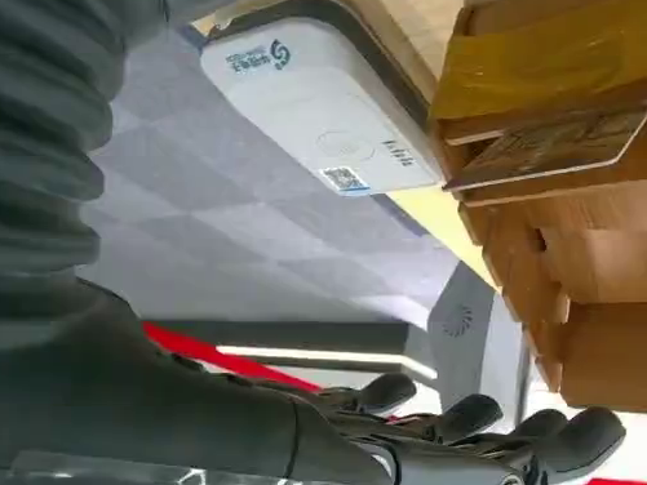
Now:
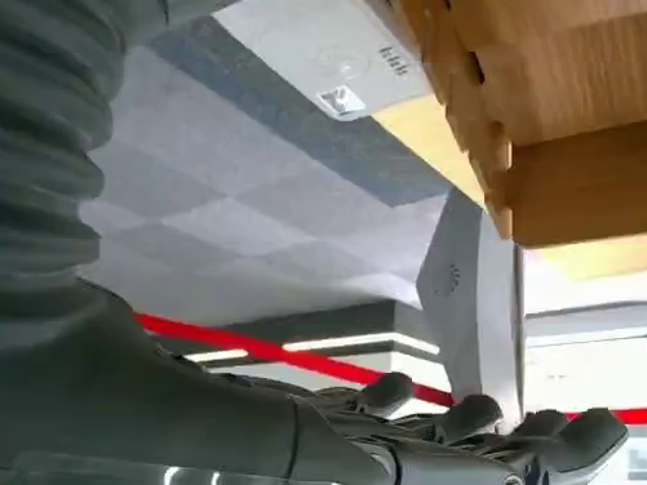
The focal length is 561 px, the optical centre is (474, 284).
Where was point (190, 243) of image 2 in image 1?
[218, 239]
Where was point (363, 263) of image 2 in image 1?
[383, 283]
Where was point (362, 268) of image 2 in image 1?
[381, 288]
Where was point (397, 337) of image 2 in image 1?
[405, 361]
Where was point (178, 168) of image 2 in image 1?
[217, 168]
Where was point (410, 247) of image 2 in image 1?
[430, 274]
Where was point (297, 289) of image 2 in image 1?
[315, 298]
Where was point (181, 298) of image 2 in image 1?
[202, 289]
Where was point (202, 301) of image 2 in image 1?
[221, 295]
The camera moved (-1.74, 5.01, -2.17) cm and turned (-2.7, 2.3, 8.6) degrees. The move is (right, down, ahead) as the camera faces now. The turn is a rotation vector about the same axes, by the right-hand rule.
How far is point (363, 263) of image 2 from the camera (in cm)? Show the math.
Match in image 1: (383, 283)
Lens distortion: small
With the camera's turn undone = (383, 283) rotated by (2.7, -2.3, -8.6) degrees = (359, 272)
Shift in y = 272 - 263 = 9 px, too small to triangulate
Depth by eye ≈ 288.3 cm
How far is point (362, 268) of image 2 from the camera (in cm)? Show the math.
Match in image 1: (381, 288)
Lens distortion: small
With the camera's turn undone = (381, 288) rotated by (2.7, -2.3, -8.6) degrees = (357, 277)
Shift in y = 277 - 268 = 9 px, too small to triangulate
Depth by eye ≈ 296.5 cm
